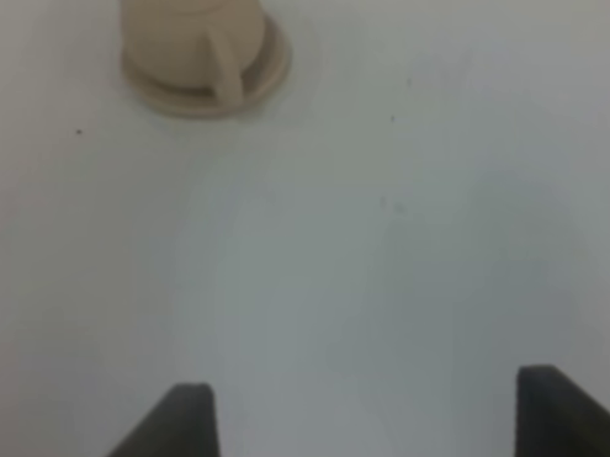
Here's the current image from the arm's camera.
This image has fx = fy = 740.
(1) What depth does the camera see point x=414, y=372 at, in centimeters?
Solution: 37.6 cm
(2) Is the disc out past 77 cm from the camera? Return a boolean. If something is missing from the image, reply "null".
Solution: False
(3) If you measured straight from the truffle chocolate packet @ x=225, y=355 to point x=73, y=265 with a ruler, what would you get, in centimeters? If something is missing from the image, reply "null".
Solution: null
